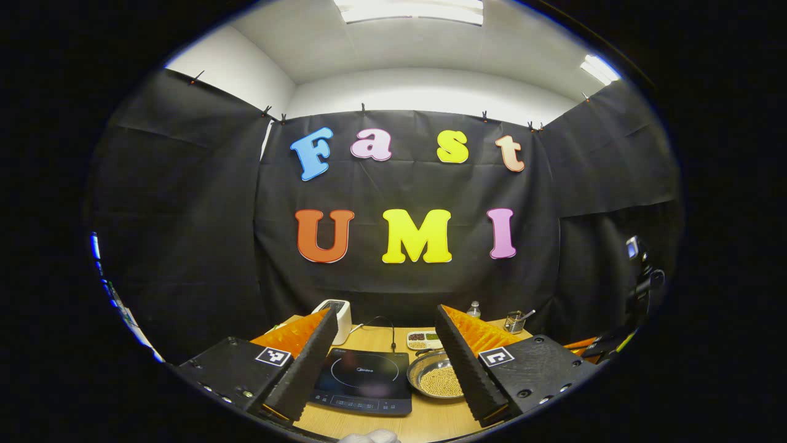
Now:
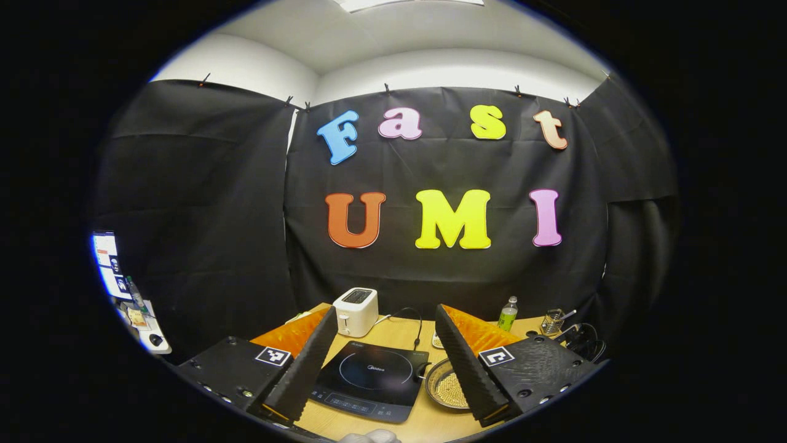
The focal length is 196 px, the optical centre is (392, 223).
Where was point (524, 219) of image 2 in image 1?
[481, 236]
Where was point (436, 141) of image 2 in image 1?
[403, 164]
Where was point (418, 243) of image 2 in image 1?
[384, 258]
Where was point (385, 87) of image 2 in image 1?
[361, 107]
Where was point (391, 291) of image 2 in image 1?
[360, 303]
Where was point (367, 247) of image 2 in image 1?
[336, 262]
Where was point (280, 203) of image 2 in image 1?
[250, 216]
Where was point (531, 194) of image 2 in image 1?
[488, 213]
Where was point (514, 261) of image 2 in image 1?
[473, 272]
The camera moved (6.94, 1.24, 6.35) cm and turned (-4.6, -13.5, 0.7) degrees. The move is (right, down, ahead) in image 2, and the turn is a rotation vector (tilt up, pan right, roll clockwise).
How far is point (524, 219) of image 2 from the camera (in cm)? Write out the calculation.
Match in image 1: (481, 236)
Lens distortion: too large to triangulate
Depth ≈ 73.1 cm
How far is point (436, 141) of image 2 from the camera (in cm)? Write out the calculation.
Match in image 1: (403, 164)
Lens distortion: too large to triangulate
Depth ≈ 83.8 cm
